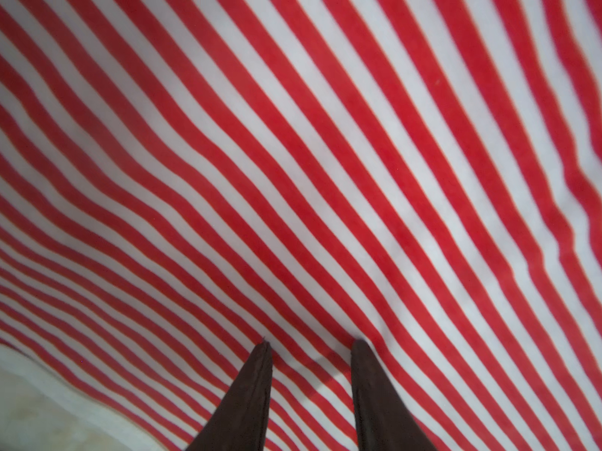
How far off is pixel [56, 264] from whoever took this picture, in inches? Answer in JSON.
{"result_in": 3.7}

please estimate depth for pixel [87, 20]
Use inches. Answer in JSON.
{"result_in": 2.6}

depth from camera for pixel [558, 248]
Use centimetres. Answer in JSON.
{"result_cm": 7.8}

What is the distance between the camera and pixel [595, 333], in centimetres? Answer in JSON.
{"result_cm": 9.0}

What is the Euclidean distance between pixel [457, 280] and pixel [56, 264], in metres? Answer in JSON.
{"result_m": 0.141}

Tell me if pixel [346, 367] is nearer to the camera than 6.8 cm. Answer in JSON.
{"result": false}

